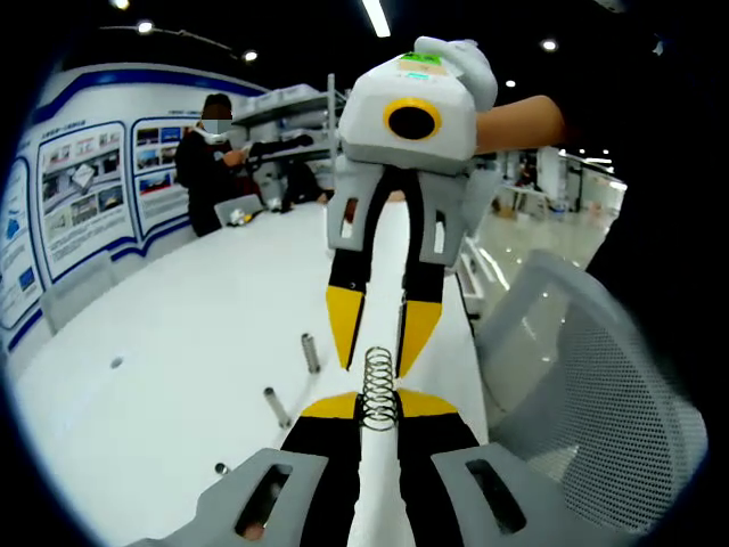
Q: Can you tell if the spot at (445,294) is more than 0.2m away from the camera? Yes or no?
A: yes
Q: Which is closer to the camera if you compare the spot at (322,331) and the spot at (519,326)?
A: spot at (519,326)
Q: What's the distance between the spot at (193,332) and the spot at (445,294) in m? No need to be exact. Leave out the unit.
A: 0.49
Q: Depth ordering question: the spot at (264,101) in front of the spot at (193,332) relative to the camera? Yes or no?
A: no
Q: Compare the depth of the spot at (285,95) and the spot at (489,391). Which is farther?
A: spot at (285,95)
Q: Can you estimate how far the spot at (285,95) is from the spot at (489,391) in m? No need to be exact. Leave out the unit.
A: 2.85
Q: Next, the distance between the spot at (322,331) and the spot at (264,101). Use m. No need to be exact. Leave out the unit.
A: 2.79
